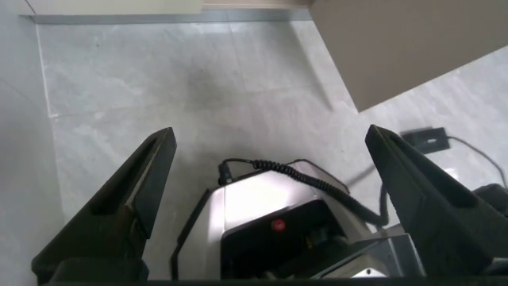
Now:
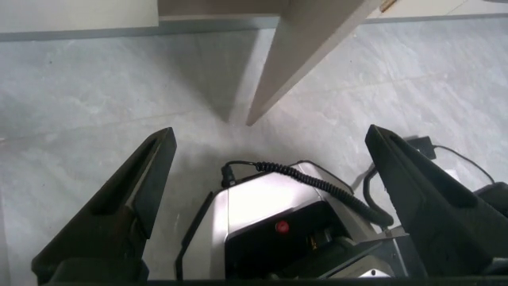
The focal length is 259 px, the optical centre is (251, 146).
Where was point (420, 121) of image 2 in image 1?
[434, 114]
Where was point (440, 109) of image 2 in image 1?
[453, 102]
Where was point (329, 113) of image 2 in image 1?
[351, 102]
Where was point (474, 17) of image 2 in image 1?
hidden
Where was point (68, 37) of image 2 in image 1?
[114, 22]
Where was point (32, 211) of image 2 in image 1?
[84, 183]
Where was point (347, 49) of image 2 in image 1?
hidden
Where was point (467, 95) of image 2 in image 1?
[479, 91]
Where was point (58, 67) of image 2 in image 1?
[105, 50]
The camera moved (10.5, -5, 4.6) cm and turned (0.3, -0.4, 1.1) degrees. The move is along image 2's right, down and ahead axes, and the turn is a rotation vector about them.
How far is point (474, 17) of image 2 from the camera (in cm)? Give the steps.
Match in image 1: hidden, so can't triangulate
Depth ≈ 135.7 cm
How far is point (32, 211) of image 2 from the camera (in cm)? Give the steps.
Match in image 1: (84, 183)
Lens distortion: small
Without the rotation = (84, 183) rotated by (-0.3, 0.4, -1.1) degrees = (87, 187)
Disparity in x = 87 - 32 = 55 px
Pixels from centre = 87 - 251 = -164 px
Depth = (focal length * move right - pixels from centre * move ahead) / disparity = (259 * 10.5 - (-164) * 4.6) / 55 = (2719.5 - (-754.4)) / 55 = 3473.9 / 55 = 63.2 cm
